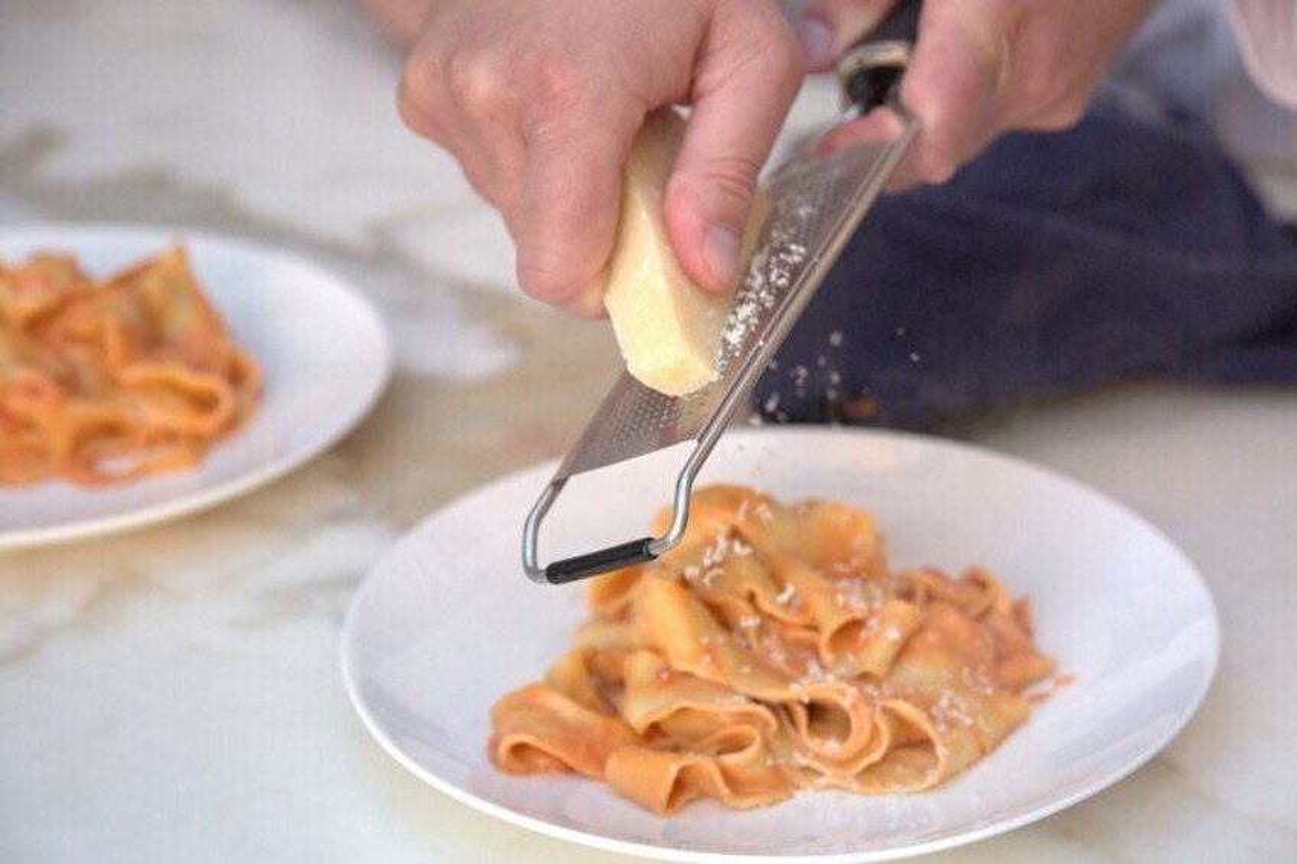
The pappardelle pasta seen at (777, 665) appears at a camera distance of 84.8 centimetres.
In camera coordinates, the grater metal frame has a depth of 79.1 centimetres.
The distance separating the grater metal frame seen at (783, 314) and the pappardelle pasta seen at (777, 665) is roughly 11.7 centimetres.
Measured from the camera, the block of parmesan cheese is 79.5 centimetres away.
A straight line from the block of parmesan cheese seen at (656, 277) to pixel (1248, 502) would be 28.5 centimetres long.
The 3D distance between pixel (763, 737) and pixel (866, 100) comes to 23.5 centimetres.
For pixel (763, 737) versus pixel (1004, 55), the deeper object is pixel (1004, 55).
